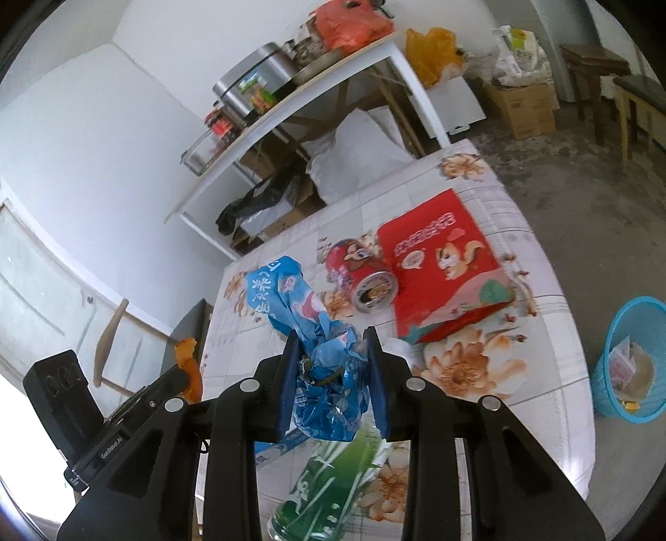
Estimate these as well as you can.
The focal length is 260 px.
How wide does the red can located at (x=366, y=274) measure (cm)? Approximately 5.9cm
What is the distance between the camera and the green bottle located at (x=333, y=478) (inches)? Approximately 6.3in
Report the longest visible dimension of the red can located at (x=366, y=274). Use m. Approximately 0.103m
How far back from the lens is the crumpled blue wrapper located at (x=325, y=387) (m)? Approximately 0.102m
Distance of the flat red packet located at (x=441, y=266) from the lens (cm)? Approximately 28.4cm
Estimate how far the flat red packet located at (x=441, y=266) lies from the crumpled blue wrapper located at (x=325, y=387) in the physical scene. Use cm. Approximately 23.3cm
